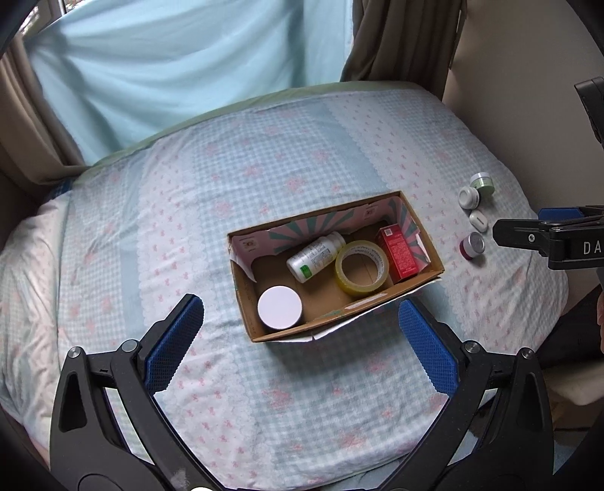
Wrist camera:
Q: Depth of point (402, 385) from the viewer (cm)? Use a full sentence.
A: The depth of point (402, 385) is 31.6 centimeters.
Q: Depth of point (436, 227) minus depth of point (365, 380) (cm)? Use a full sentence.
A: The difference in camera distance, point (436, 227) minus point (365, 380), is 13.9 centimeters.
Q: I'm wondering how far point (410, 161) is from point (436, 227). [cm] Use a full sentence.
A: The distance of point (436, 227) from point (410, 161) is about 19.4 centimeters.
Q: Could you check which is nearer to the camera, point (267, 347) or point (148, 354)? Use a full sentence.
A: Looking at point (267, 347) and point (148, 354), the camera sits closer to point (148, 354).
